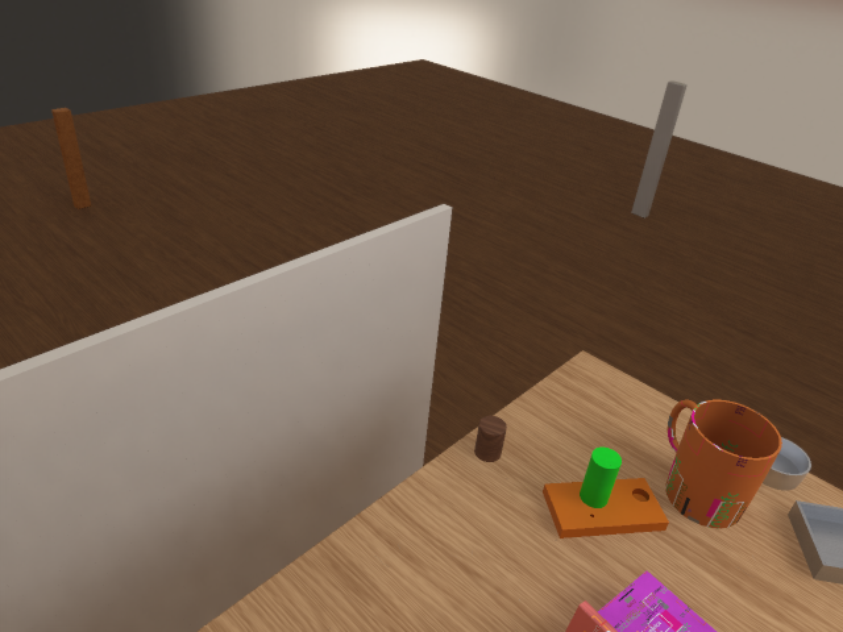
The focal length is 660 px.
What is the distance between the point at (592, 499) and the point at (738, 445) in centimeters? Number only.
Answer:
20.5
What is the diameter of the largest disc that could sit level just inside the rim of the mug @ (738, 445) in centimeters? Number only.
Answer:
9.3
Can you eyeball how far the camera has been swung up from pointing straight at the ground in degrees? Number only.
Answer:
56
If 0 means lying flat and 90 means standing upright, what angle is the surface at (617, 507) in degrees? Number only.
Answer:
0
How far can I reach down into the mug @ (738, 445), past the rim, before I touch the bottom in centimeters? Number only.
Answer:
11.7
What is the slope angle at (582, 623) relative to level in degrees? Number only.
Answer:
77
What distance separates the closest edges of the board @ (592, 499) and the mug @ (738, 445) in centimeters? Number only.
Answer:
2.5
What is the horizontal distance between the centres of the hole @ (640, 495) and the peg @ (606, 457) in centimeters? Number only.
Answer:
6.0
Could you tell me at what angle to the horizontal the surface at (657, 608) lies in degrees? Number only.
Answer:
0
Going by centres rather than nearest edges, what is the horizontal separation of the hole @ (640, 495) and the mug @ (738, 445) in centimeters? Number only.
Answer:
8.9
